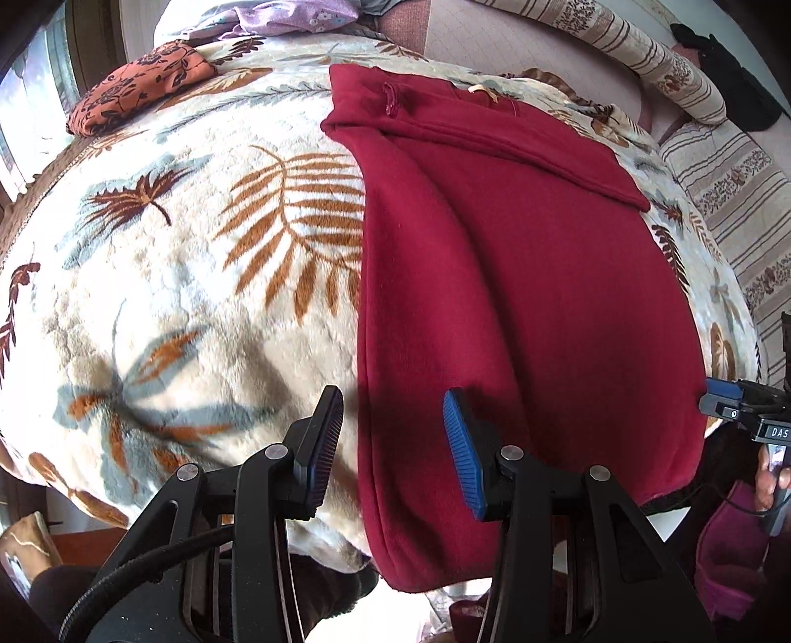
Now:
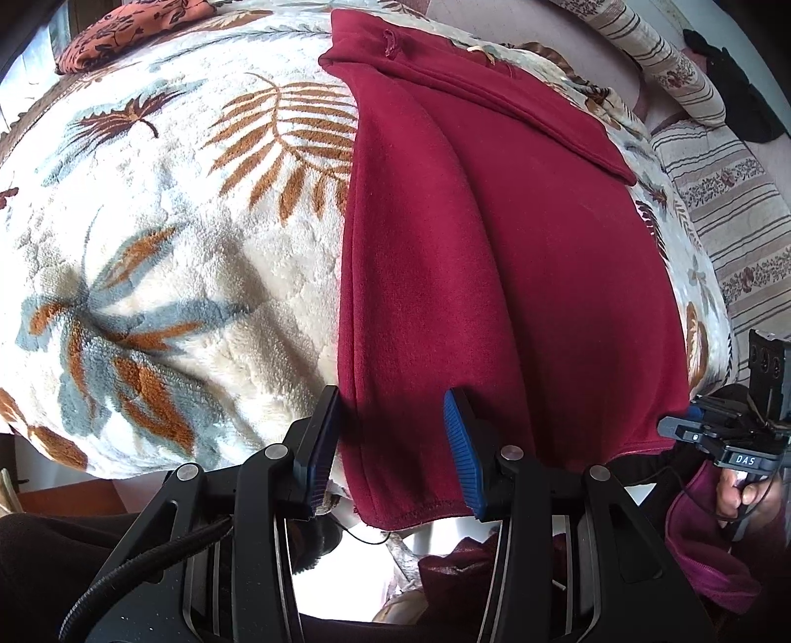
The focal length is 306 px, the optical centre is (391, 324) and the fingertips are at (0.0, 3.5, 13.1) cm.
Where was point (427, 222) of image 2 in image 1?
[437, 312]
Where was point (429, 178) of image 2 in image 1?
[438, 257]
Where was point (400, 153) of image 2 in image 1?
[407, 231]
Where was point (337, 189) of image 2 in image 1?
[349, 280]
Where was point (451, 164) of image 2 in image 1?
[459, 237]
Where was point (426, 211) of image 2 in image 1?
[436, 299]
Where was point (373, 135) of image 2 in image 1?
[381, 215]
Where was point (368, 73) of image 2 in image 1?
[370, 139]
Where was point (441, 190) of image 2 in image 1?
[450, 270]
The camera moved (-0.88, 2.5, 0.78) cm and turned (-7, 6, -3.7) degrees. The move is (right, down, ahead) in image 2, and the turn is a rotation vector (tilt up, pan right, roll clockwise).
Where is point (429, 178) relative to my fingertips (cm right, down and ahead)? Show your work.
In image 1: (438, 257)
Lens distortion: too large to triangulate
Depth ~ 14.1 cm
Right of the camera ~ 1.9 cm
Down from the camera ~ -7.3 cm
Offset = (right, down, depth) - fingertips = (1.9, -7.3, 14.1) - (0.0, 3.5, 13.1) = (1.9, -10.8, 1.0) cm
Is that point where the fingertips would close? no
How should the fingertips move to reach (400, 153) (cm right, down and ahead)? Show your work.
In image 1: (407, 231)
Lens distortion: too large to triangulate
Depth ~ 14.8 cm
Right of the camera ~ 0.5 cm
Down from the camera ~ -9.3 cm
Offset = (right, down, depth) - fingertips = (0.5, -9.3, 14.8) - (0.0, 3.5, 13.1) = (0.5, -12.8, 1.7) cm
Is that point where the fingertips would close? no
